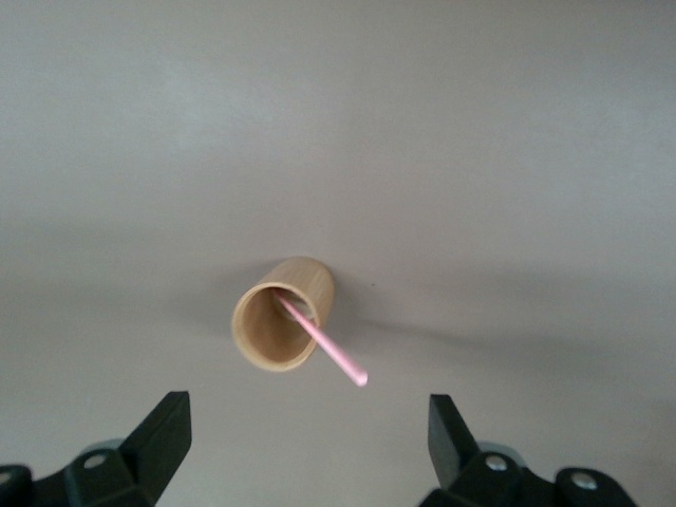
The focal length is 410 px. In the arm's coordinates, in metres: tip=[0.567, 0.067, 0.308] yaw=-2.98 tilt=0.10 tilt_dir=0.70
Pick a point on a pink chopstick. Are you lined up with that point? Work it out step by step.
Pink chopstick: pixel (353, 370)
Spot straight below the gripper: (352, 261)
Gap right in the picture ≈ 0.010 m
Gap up in the picture ≈ -0.044 m
Picture right, in the arm's axes = (cos(yaw), sin(yaw)) = (cos(-2.98), sin(-2.98)) = (-0.987, -0.161)
Picture up, in the arm's axes = (-sin(yaw), cos(yaw)) = (0.161, -0.987)
Move = gap right * picture right + gap up * picture up = 0.010 * (-0.987, -0.161) + (-0.044) * (0.161, -0.987) = (-0.017, 0.042) m
New position = tip + move = (0.567, 0.067) + (-0.017, 0.042) = (0.550, 0.109) m
Length of the move = sqrt((-0.017)^2 + 0.042^2) = 0.045 m
Lined up (within 0.02 m)? 0.045 >= 0.02, so no
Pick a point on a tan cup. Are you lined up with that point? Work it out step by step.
Tan cup: pixel (270, 338)
Spot straight below the gripper: (352, 261)
Gap right in the picture ≈ -0.080 m
Gap up in the picture ≈ -0.066 m
Picture right, in the arm's axes = (cos(yaw), sin(yaw)) = (cos(-2.98), sin(-2.98)) = (-0.987, -0.161)
Picture up, in the arm's axes = (-sin(yaw), cos(yaw)) = (0.161, -0.987)
Move = gap right * picture right + gap up * picture up = -0.080 * (-0.987, -0.161) + (-0.066) * (0.161, -0.987) = (0.068, 0.078) m
New position = tip + move = (0.567, 0.067) + (0.068, 0.078) = (0.635, 0.145) m
Length of the move = sqrt(0.068^2 + 0.078^2) = 0.103 m
Lined up (within 0.02 m)? 0.103 >= 0.02, so no
